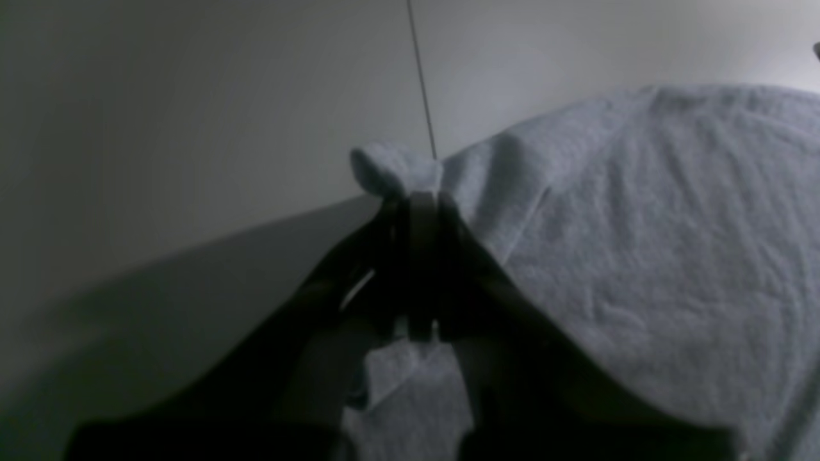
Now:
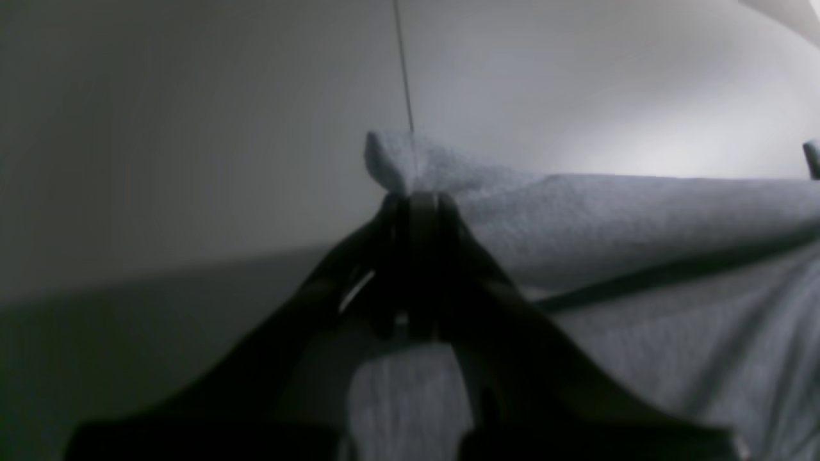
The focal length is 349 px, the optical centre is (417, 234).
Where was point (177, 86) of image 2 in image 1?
[164, 108]
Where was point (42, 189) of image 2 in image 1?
[26, 228]
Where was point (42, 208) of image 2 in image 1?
[26, 248]
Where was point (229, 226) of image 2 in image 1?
[217, 259]
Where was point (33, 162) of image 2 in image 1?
[19, 199]
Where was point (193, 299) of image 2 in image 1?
[177, 344]
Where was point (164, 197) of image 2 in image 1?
[149, 230]
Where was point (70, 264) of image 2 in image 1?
[51, 307]
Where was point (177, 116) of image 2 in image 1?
[164, 140]
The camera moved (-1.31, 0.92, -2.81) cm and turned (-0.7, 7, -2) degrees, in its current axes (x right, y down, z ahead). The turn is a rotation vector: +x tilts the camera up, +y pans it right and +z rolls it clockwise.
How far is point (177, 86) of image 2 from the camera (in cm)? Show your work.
In image 1: (164, 108)
Lens distortion: small
With the camera's turn undone = (164, 108) rotated by (0.7, -7, 2) degrees = (96, 79)
Shift in x = 96 - 177 = -81 px
Pixels from centre = 96 - 417 = -321 px
Depth = (focal length · move right - pixels from centre · move ahead) / shift = (349 · (-1.31) - (-321) · (-2.81)) / (-81) = (-457.19 - 902.01) / (-81) = -1359.2 / (-81) = 16.8 cm
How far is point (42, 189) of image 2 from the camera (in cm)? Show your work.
In image 1: (26, 228)
Lens distortion: too large to triangulate
Depth by eye ≈ 14.4 cm
